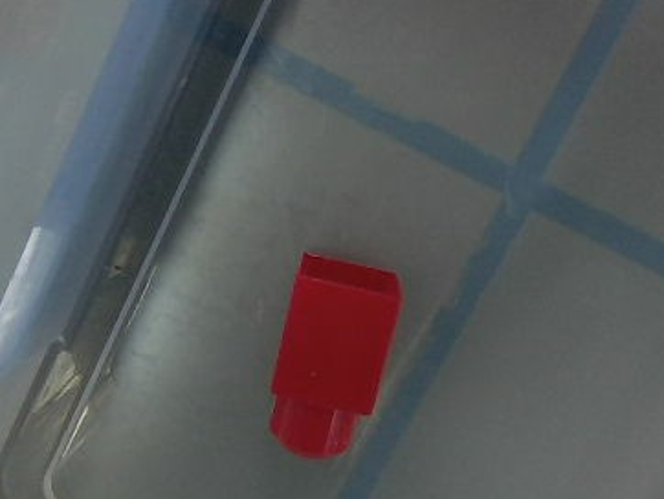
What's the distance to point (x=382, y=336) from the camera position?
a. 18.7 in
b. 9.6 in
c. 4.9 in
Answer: b. 9.6 in
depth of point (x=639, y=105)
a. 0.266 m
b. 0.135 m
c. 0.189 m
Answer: a. 0.266 m
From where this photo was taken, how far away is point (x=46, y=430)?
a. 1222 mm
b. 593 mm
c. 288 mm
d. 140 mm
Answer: c. 288 mm
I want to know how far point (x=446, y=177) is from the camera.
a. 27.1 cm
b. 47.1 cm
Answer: a. 27.1 cm
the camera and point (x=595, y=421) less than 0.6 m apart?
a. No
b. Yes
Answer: b. Yes
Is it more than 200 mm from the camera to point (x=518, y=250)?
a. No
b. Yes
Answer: b. Yes
